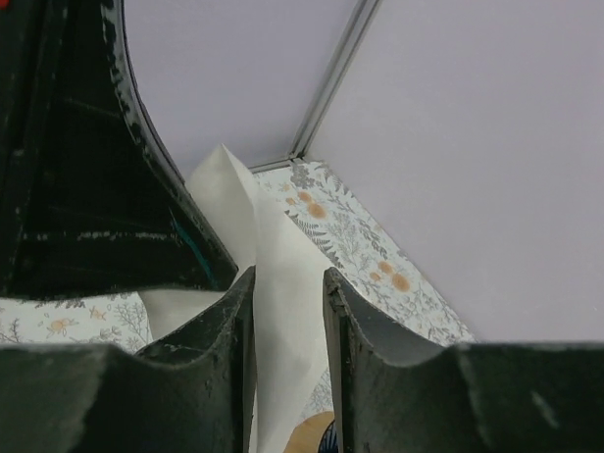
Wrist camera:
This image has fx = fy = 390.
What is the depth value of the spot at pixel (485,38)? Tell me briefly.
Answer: Roughly 22.9 inches.
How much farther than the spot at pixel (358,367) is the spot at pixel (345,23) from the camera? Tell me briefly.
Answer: Around 25.1 inches deeper.
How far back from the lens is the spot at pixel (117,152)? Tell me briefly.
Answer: About 4.3 inches from the camera.
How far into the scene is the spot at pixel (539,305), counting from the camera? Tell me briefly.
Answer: Maybe 24.8 inches.
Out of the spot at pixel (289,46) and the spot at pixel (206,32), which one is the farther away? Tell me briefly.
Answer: The spot at pixel (289,46) sits farther back.
